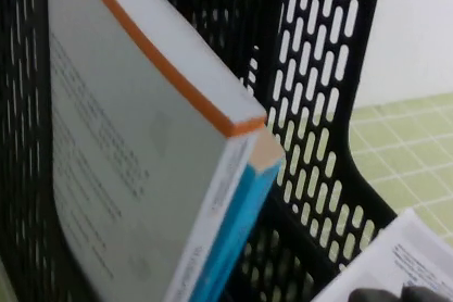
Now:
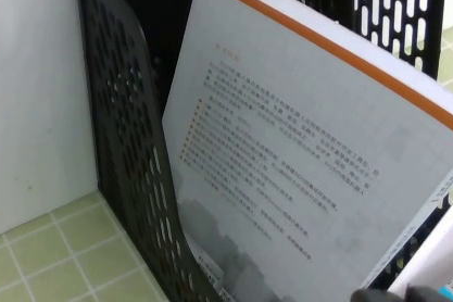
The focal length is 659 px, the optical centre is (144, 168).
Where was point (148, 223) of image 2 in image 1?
[16, 207]
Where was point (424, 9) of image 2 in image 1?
[349, 35]
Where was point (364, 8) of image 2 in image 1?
[287, 29]
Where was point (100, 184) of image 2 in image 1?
out of view
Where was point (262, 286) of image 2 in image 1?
hidden
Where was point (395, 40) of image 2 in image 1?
[313, 67]
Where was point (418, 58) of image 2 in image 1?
[334, 87]
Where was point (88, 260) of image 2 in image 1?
out of view
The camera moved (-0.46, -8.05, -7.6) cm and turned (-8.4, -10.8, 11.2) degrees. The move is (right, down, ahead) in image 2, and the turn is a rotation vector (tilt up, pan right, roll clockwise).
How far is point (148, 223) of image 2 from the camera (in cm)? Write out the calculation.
In image 1: (16, 207)
Lens distortion: small
Corrected for the turn = (16, 207) rotated by (8.4, 10.8, -11.2) degrees = (142, 122)
Disparity in y = 122 - 223 = -101 px
Pixels from centre = 122 - 168 = -46 px
Depth = (focal length × move down - pixels from centre × move ahead) / disparity = (659 × (-8.05) - (-46) × (-7.6)) / (-101) = (-5304.95 - 349.6) / (-101) = -5654.55 / (-101) = 56.0 cm
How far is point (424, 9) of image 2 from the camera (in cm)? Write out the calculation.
In image 1: (349, 35)
Lens distortion: small
Corrected for the turn = (349, 35) rotated by (8.4, 10.8, -11.2) degrees = (464, -141)
Disparity in y = -141 - 9 = -150 px
Pixels from centre = -141 - 168 = -309 px
Depth = (focal length × move down - pixels from centre × move ahead) / disparity = (659 × (-8.05) - (-309) × (-7.6)) / (-150) = (-5304.95 - 2348.4) / (-150) = -7653.35 / (-150) = 51.0 cm
